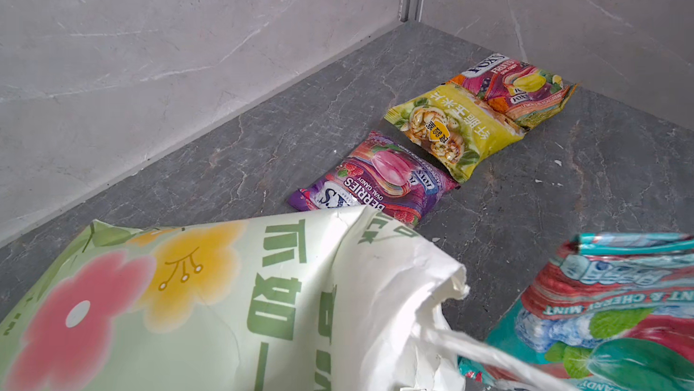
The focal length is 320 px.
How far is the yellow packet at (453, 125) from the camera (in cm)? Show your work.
True span ~ 9.2 cm
Edges: (430, 153), (476, 99)
Span in the image = sqrt((476 - 430)**2 + (153 - 99)**2) = 71 px
Depth = focal length * true span / span in the image = 320 * 9.2 / 71 = 41.5 cm
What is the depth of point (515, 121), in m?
0.423
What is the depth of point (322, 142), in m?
0.442
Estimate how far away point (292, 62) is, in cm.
54.3
